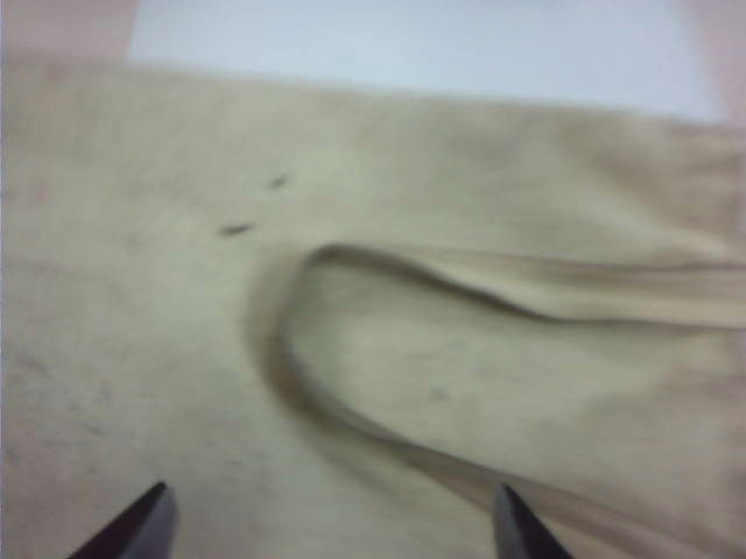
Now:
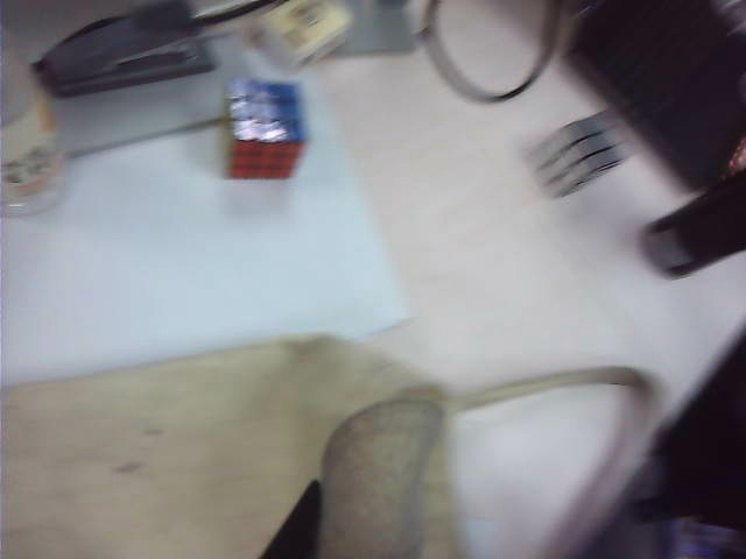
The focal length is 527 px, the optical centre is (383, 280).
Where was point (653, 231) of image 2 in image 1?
out of view
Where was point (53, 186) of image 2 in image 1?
out of view
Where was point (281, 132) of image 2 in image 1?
out of view
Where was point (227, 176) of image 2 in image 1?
out of view
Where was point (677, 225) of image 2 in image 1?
out of view
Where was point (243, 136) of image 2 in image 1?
out of view
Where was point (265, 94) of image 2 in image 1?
out of view
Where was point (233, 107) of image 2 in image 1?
out of view
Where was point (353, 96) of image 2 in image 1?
out of view
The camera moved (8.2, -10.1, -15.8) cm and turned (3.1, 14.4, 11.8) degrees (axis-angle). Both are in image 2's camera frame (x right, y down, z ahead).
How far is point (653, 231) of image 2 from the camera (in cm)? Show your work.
Same point in image 1: out of view, so can't triangulate
Depth ≈ 62.2 cm
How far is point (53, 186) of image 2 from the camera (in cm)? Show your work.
Same point in image 1: out of view, so can't triangulate
Depth ≈ 38.8 cm
